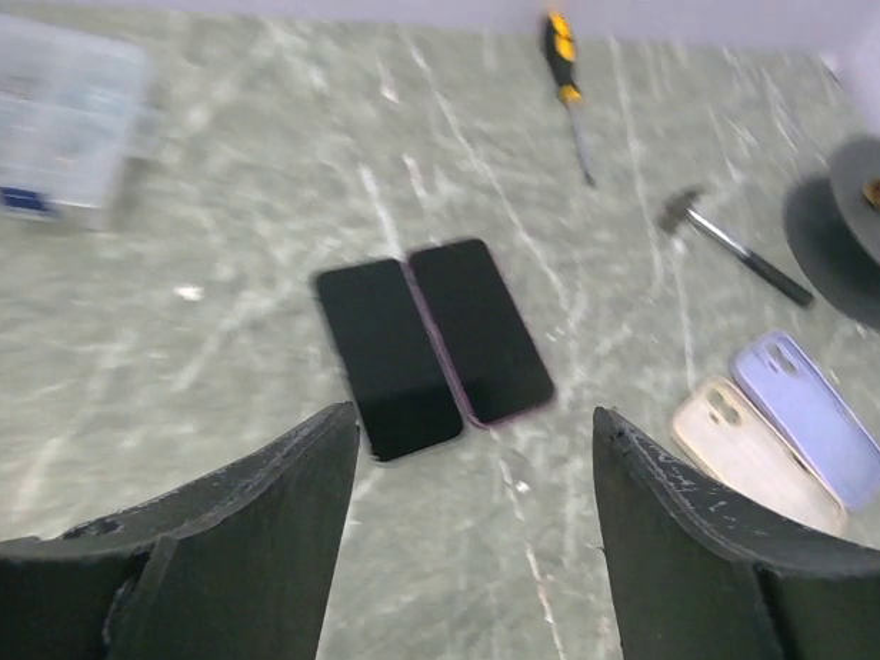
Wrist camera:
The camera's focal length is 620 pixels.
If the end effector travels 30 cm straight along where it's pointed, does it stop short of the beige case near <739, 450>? No
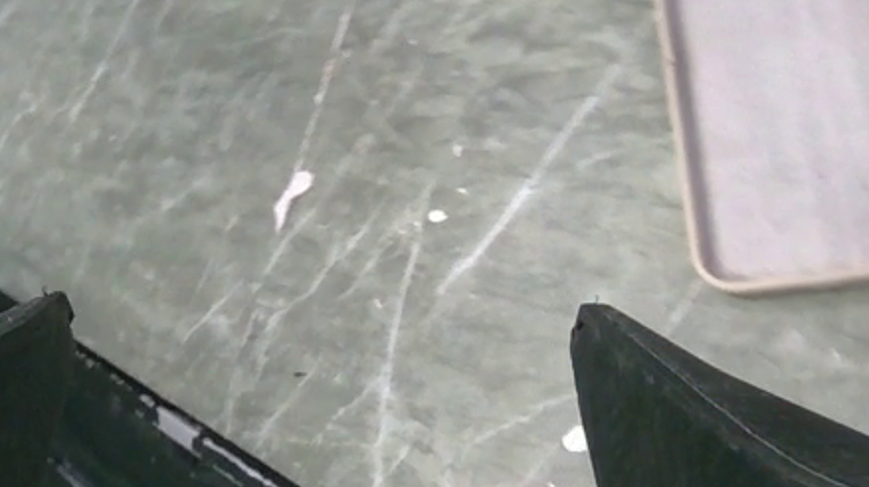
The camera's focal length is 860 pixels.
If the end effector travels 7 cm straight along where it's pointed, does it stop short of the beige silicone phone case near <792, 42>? Yes
